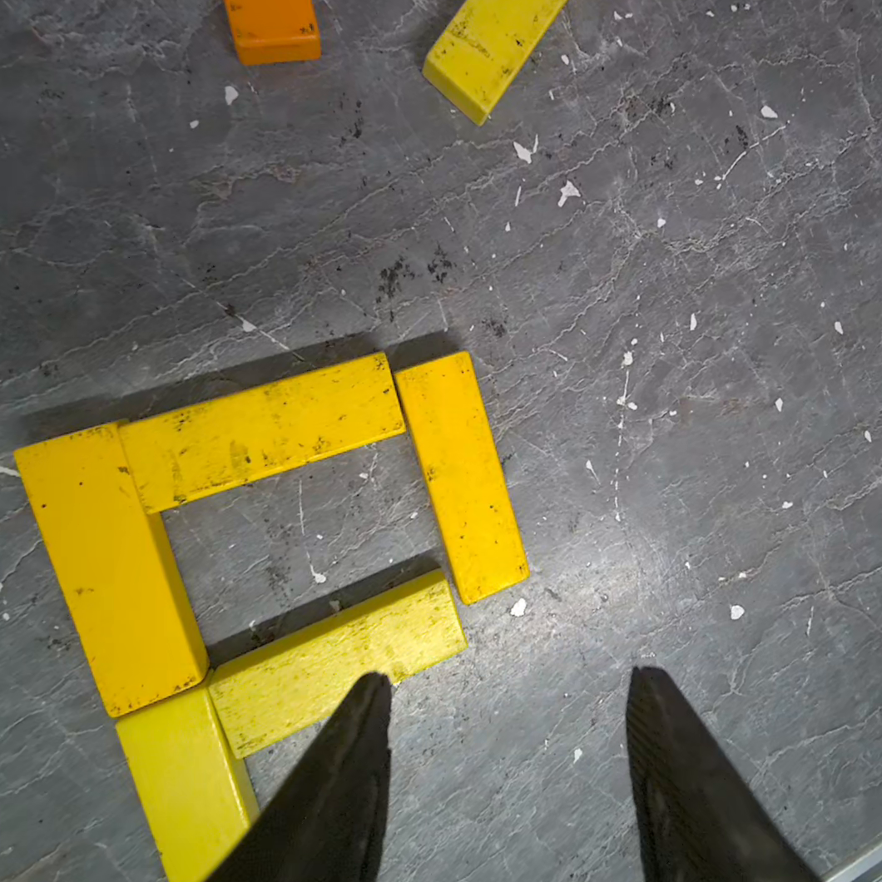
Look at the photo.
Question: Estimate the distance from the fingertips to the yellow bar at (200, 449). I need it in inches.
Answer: around 5.7in

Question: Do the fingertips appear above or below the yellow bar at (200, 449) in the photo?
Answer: below

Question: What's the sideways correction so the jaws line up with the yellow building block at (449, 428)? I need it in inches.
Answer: left by 0.9in

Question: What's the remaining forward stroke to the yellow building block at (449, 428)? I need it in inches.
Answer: around 4.8in

